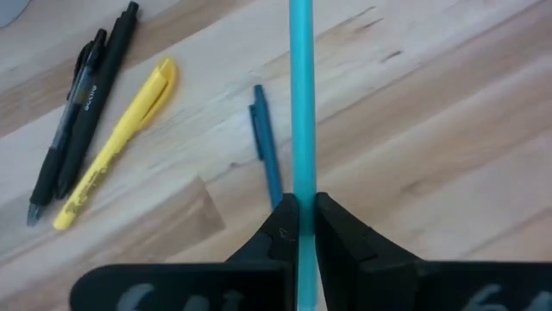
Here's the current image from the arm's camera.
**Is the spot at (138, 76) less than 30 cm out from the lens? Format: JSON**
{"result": true}

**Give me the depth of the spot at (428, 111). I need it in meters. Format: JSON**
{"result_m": 0.187}

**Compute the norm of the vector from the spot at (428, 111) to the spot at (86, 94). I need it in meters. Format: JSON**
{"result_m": 0.234}

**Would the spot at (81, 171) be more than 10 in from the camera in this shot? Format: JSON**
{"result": false}

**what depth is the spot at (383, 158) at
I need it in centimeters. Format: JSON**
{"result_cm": 18.6}

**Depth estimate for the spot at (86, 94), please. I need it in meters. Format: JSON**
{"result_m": 0.191}

